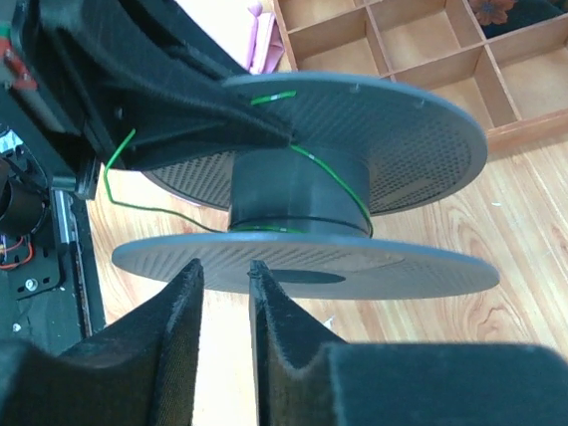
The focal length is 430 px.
Input: How far is it, along the gripper's heading, from the fingertips to the wooden tray at (540,82)? Roughly is fine.
Output: 28 centimetres.
Input: Is the wooden tray at (540,82) leftward or rightward of the gripper?
Output: Right.
